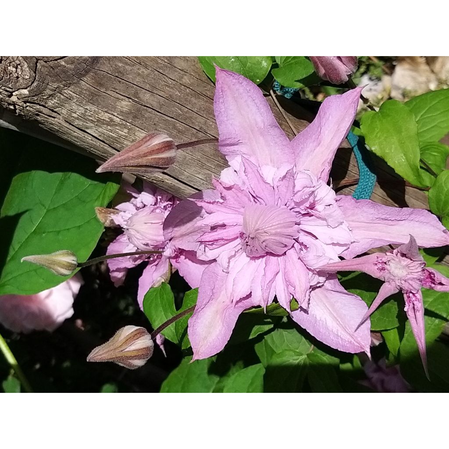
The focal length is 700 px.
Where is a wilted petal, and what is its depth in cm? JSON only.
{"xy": [247, 122], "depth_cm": 34.5}
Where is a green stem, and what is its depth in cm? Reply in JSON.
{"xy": [115, 256], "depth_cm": 38.5}
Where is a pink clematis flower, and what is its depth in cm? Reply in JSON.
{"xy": [148, 239], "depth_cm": 41.5}
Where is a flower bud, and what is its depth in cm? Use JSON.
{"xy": [143, 155], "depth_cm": 33.5}
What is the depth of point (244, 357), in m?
0.483
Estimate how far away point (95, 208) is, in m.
0.428
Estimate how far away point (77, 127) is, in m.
0.366
